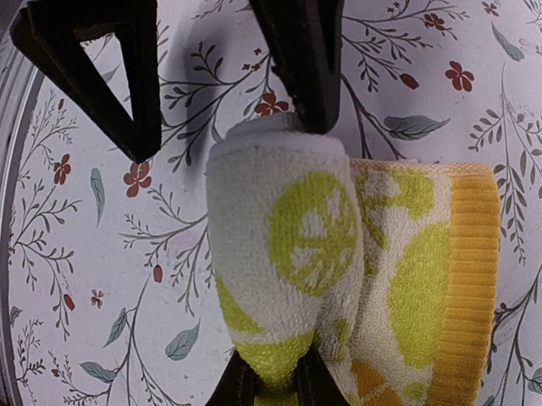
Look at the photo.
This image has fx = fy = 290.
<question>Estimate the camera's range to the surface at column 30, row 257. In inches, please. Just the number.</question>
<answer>5.6</answer>
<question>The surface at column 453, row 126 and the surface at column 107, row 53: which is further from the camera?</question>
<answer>surface at column 107, row 53</answer>
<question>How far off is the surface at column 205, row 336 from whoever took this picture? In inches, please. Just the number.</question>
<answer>4.7</answer>
